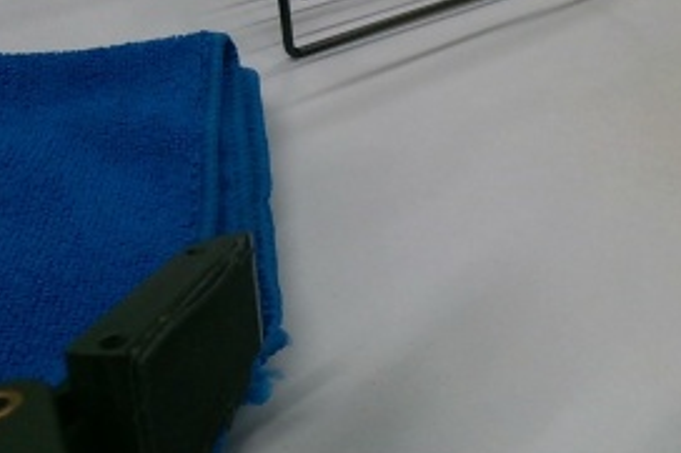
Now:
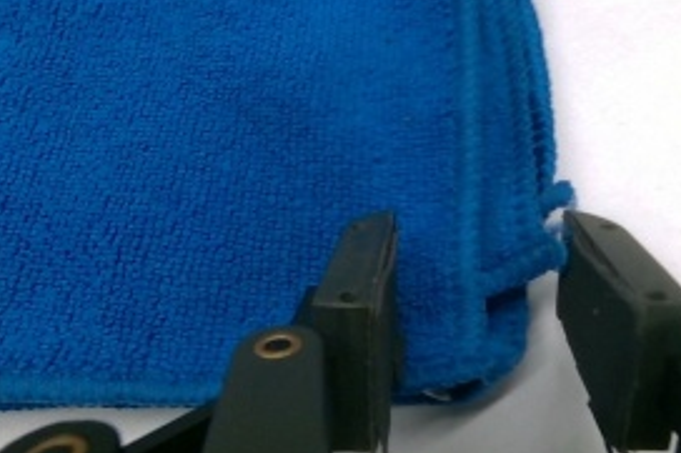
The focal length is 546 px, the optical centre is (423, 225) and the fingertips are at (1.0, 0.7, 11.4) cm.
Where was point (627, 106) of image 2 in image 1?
[345, 281]
